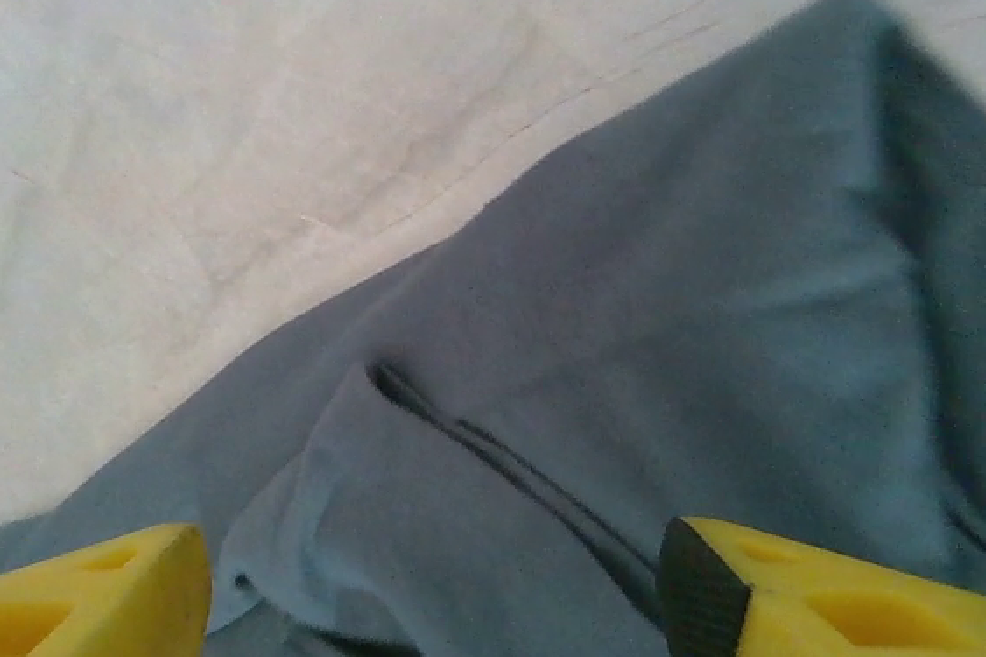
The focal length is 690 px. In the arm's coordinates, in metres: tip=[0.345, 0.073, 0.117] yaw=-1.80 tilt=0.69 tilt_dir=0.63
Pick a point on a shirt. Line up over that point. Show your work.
Shirt: pixel (573, 437)
Spot straight below the gripper: (620, 434)
Error right in the image ≈ -0.011 m
Error up in the image ≈ -0.002 m
Image right, in the arm's axes = (cos(yaw), sin(yaw)) = (cos(-1.80), sin(-1.80)) = (-0.227, -0.974)
Image up, in the arm's axes = (-sin(yaw), cos(yaw)) = (0.974, -0.227)
Move = error right · image right + error up · image up = -0.011 · (-0.227, -0.974) + (-0.002) · (0.974, -0.227) = (0.001, 0.011) m
Goal = tip + move = (0.345, 0.073) + (0.001, 0.011) = (0.346, 0.084) m
Length of the move = √(0.001² + 0.011²) = 0.011 m
Lined up already (within 0.02 m)? 0.011 < 0.02, so yes
